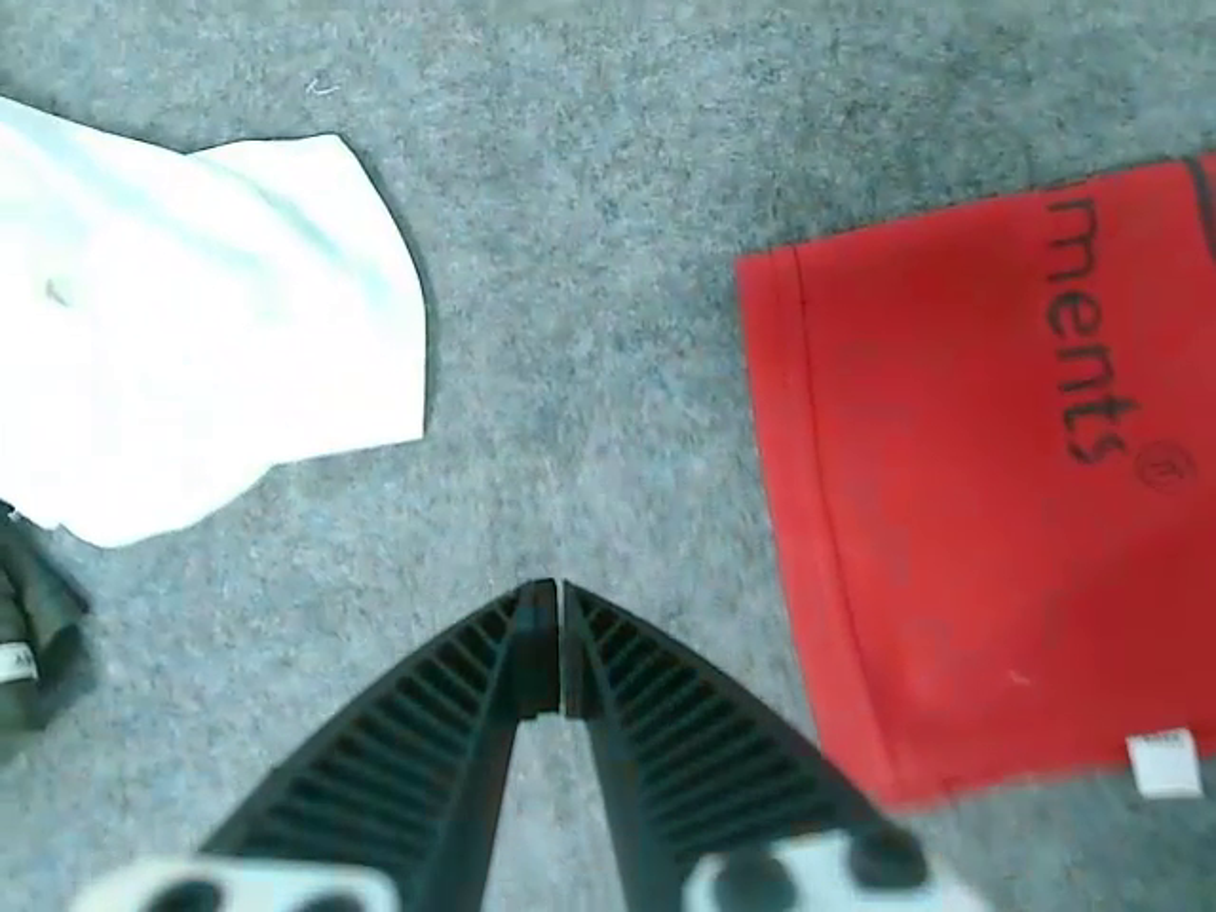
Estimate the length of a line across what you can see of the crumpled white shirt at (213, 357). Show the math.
True span ~ 11.0 cm
Edge pixels: (213, 149), (213, 512)
Apparent span = 512 - 149 = 363 px
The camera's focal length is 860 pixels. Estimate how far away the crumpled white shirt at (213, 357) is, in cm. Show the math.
Depth = focal length * true span / apparent span = 860 * 11.0 / 363 = 26.1 cm
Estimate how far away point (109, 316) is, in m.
0.254
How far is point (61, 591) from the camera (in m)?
0.275
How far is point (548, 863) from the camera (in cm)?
25.2
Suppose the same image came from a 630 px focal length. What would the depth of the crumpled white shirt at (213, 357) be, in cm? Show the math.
Depth = focal length * true span / apparent span = 630 * 11.0 / 363 = 19.1 cm
